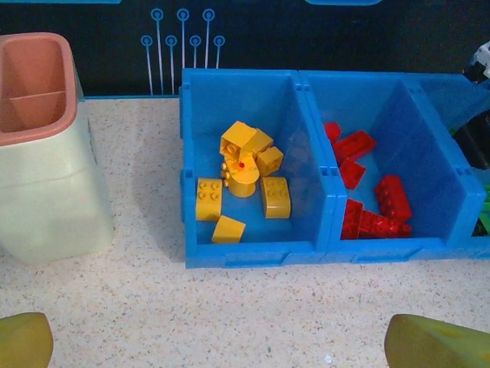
The sideways correction needed to align the end effector with the yellow brick at pixel x=276, y=200 is eight centimetres right.
Only counting the approach direction, the yellow brick at pixel x=276, y=200 is forward of the fingertip plane by thirty-three centimetres.
